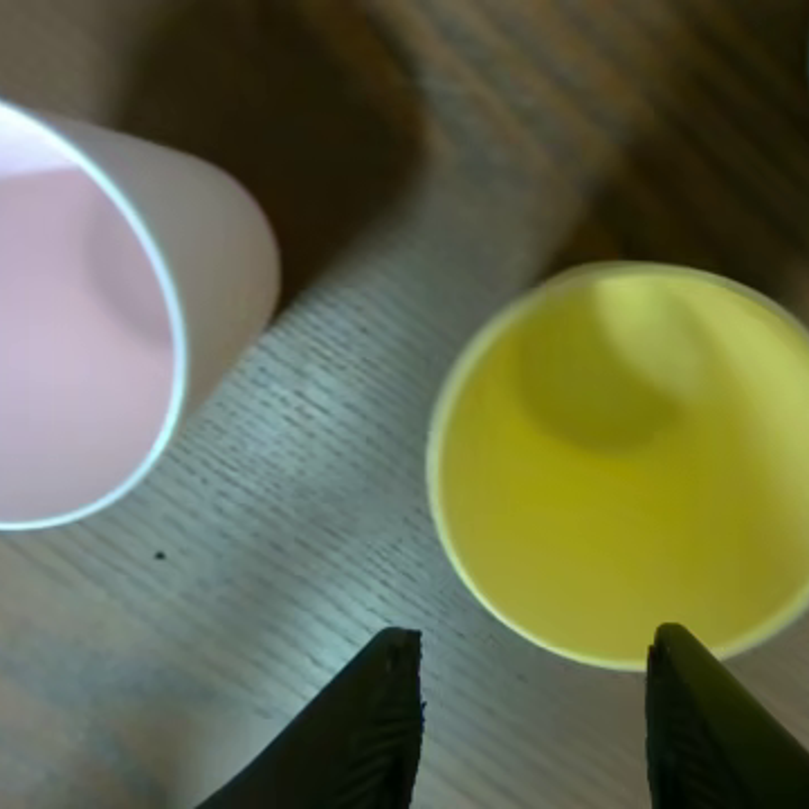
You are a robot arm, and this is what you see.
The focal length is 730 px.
So how far away from us is the pink cup at pixel <39, 266> in this picture?
Answer:
approximately 18.1 centimetres
How far should you strafe to line up with the pink cup at pixel <39, 266>?
Answer:
left: 11.8 centimetres
